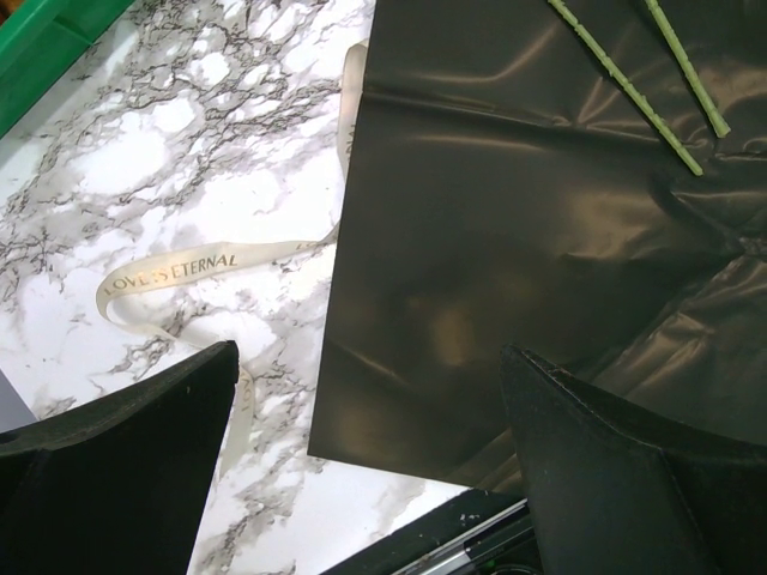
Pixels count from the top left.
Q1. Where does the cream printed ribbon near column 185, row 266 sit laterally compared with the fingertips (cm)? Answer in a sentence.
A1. To be in line with the cream printed ribbon near column 185, row 266, the fingertips should slide 14.6cm to the left.

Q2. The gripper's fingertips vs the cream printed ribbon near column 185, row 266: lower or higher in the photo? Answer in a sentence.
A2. In the photo, the gripper's fingertips appear lower than the cream printed ribbon near column 185, row 266.

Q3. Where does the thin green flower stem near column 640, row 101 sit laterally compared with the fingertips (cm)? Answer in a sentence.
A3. To be in line with the thin green flower stem near column 640, row 101, the fingertips should slide 17.0cm to the right.

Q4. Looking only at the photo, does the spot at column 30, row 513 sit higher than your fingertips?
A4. No.

